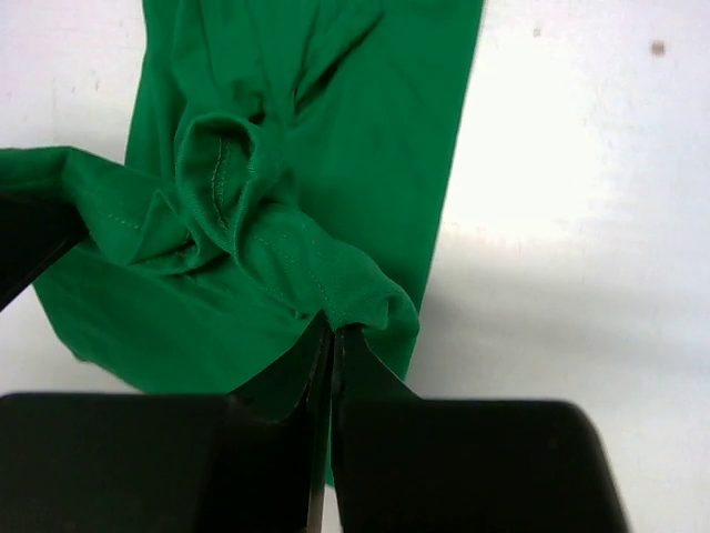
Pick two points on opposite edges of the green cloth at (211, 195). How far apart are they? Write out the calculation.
Real size ≈ 18.0 cm
Edges: (41, 195), (443, 195)
Apparent size = 443 − 41 = 402 px
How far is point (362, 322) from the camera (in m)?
0.143
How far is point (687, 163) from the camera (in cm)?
20.4
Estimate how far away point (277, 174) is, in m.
0.161
